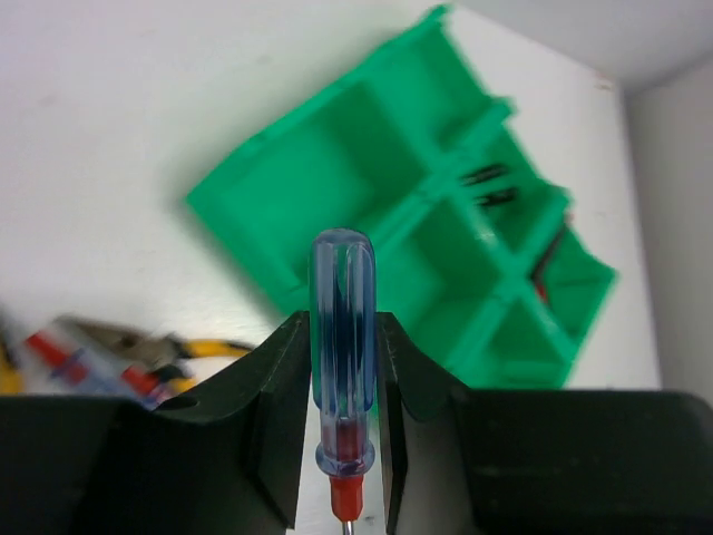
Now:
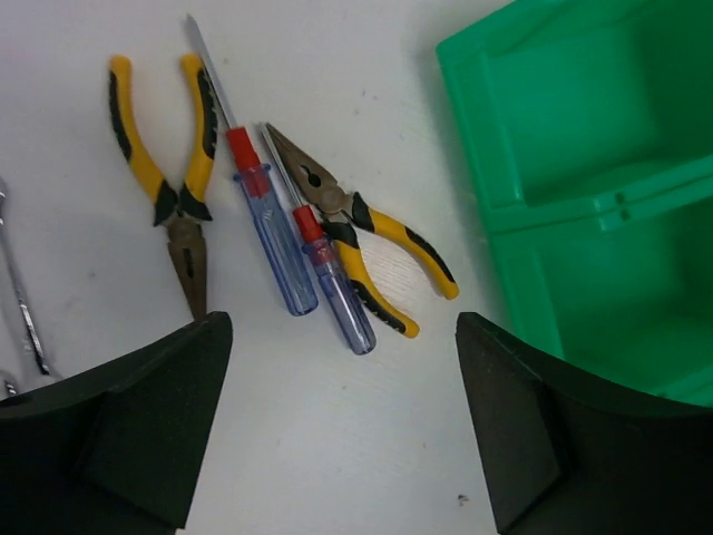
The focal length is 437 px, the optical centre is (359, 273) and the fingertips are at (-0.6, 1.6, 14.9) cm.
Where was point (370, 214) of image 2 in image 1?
[190, 346]
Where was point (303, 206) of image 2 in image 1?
[129, 367]
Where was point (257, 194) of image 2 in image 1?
[82, 378]
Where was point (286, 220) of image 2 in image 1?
[118, 385]
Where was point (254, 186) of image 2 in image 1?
[77, 373]
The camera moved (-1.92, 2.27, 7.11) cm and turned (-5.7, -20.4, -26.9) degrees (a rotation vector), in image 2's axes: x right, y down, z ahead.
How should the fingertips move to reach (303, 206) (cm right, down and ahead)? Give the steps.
In image 1: (129, 367)
Lens distortion: small
With the camera's turn undone = (129, 367) rotated by (5.7, 20.4, 26.9) degrees = (293, 249)
Shift in y = 249 - 206 = 43 px
Pixels from centre = 249 - 273 = -24 px
Depth = (focal length * move down - pixels from centre * move ahead) / shift = (437 * 2.27 - (-24) * 7.11) / 43 = (991.99 - (-170.64)) / 43 = 1162.63 / 43 = 27.0 cm
Right of the camera = (x - centre x) * depth / focal length = (303 - 359) * 27.0 / 437 = -3.5 cm
Down from the camera = (y - centre y) * depth / focal length = (206 - 273) * 27.0 / 437 = -4.1 cm
From the fingertips = (right, down, depth) - fingertips = (-3.5, -4.1, 27.0) - (-0.6, 1.6, 14.9) = (-2.9, -5.7, 12.1) cm
Between the fingers? no
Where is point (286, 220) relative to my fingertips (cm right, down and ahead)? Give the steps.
In image 1: (118, 385)
Lens distortion: small
With the camera's turn undone = (118, 385) rotated by (5.7, 20.4, 26.9) degrees = (279, 259)
Shift in y = 259 - 220 = 39 px
Pixels from centre = 259 - 273 = -14 px
Depth = (focal length * move down - pixels from centre * move ahead) / shift = (437 * 2.27 - (-14) * 7.11) / 39 = (991.99 - (-99.54)) / 39 = 1091.53 / 39 = 28.0 cm
Right of the camera = (x - centre x) * depth / focal length = (286 - 359) * 28.0 / 437 = -4.7 cm
Down from the camera = (y - centre y) * depth / focal length = (220 - 273) * 28.0 / 437 = -3.4 cm
From the fingertips = (right, down, depth) - fingertips = (-4.7, -3.4, 28.0) - (-0.6, 1.6, 14.9) = (-4.1, -5.0, 13.1) cm
Between the fingers? no
